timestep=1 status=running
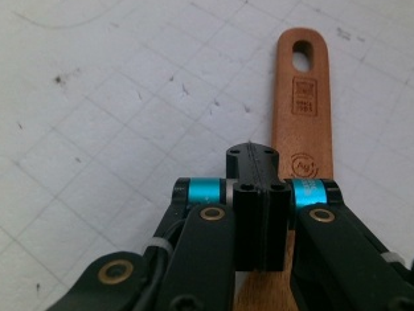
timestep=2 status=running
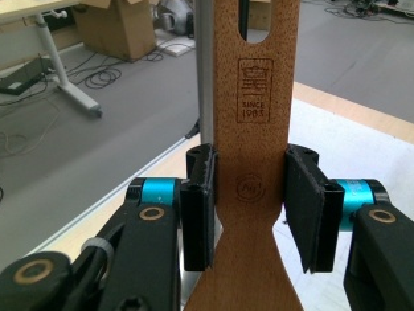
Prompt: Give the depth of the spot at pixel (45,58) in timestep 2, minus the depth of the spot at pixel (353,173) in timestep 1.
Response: 82.7 inches

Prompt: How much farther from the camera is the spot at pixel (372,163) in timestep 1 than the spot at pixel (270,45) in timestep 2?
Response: 1.4 inches

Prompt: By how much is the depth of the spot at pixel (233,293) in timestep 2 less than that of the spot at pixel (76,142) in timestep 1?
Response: 1.2 inches

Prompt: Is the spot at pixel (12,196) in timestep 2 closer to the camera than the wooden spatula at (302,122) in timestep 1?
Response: no

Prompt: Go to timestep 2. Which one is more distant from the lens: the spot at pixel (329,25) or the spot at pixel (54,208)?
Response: the spot at pixel (329,25)

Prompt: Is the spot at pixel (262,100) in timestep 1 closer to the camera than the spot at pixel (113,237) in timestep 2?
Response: no

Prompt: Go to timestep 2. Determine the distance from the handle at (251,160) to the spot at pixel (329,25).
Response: approx. 126.7 inches

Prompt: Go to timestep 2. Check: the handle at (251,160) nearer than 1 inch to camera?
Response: no

